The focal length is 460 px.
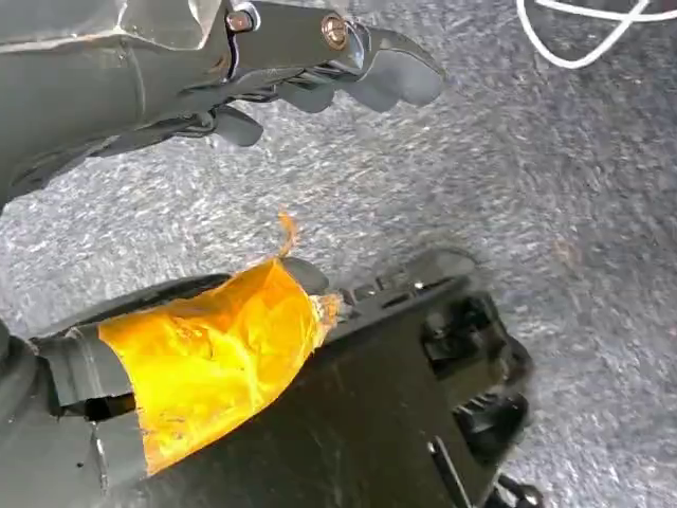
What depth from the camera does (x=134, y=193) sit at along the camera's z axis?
0.755m

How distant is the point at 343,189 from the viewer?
24.76 inches

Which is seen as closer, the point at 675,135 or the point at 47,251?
the point at 675,135

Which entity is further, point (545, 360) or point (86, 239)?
point (86, 239)

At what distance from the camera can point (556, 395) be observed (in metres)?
0.567

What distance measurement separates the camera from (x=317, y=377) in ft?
0.486

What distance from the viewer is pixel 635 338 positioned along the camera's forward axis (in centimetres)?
53.7

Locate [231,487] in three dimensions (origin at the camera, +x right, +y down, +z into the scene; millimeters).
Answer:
(-29, 63, 119)

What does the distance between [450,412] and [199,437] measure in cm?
12.4

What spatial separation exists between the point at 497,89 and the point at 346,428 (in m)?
0.519

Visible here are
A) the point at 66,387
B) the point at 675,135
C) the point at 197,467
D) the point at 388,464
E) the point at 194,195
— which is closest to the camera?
the point at 66,387

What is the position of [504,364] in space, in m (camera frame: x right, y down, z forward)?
(0.075, 0.051, 0.212)

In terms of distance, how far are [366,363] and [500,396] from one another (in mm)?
90

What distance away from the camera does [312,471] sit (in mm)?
136

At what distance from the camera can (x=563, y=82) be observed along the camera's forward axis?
538 millimetres

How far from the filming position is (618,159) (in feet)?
1.733

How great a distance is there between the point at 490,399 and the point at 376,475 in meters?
0.086

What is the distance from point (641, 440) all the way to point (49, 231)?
38.84 inches

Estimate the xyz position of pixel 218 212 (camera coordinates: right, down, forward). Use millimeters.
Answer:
(-189, -65, 702)

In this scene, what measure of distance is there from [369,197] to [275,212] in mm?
144

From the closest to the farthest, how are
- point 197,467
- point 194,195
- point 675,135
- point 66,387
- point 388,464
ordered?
point 66,387 → point 197,467 → point 388,464 → point 675,135 → point 194,195

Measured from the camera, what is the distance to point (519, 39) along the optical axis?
547 mm

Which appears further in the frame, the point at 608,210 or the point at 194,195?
the point at 194,195
